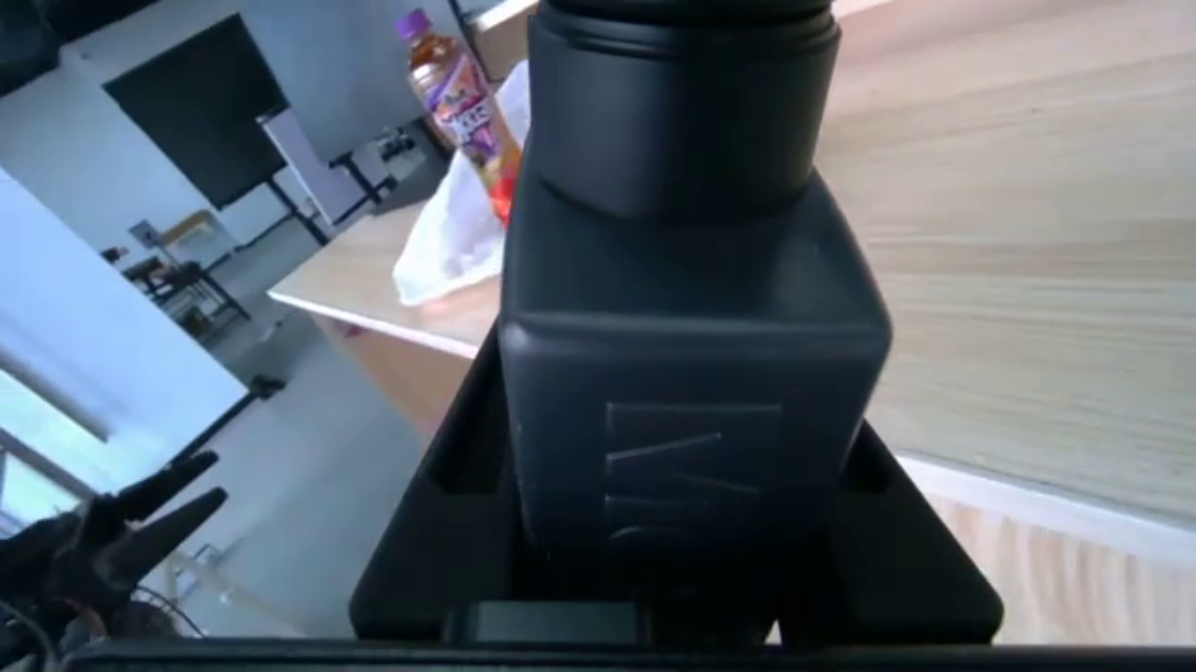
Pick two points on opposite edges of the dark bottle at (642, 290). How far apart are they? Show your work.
Real span ≈ 3.6 cm
Edges: (503, 290), (877, 290)
Apparent span = 877 − 503 = 374 px
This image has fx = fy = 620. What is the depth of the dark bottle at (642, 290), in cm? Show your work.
Distance = focal length × real span ÷ apparent span = 620 × 3.6 ÷ 374 = 6.0 cm
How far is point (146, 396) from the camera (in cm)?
357.0
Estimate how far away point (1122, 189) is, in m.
0.259
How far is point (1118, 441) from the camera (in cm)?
18.7
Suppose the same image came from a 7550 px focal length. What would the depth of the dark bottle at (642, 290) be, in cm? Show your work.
Distance = focal length × real span ÷ apparent span = 7550 × 3.6 ÷ 374 = 72.7 cm
